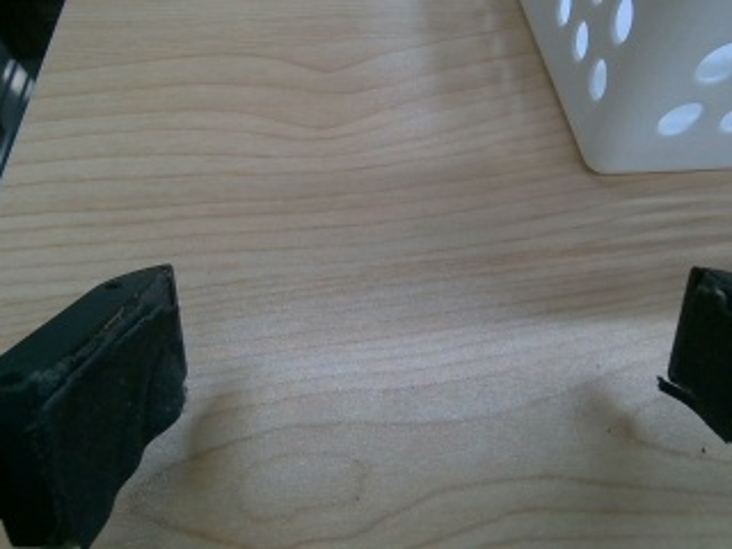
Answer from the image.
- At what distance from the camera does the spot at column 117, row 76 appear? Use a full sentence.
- Along the camera's viewing axis, the spot at column 117, row 76 is 16 centimetres out.
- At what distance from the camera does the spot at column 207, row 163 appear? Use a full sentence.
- Along the camera's viewing axis, the spot at column 207, row 163 is 14 centimetres out.
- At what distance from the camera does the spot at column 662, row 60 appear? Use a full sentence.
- Along the camera's viewing axis, the spot at column 662, row 60 is 10 centimetres out.
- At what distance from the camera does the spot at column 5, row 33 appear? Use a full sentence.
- Along the camera's viewing axis, the spot at column 5, row 33 is 114 centimetres out.
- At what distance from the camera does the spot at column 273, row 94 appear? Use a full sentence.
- Along the camera's viewing axis, the spot at column 273, row 94 is 15 centimetres out.
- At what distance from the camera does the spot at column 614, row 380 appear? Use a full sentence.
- Along the camera's viewing axis, the spot at column 614, row 380 is 10 centimetres out.
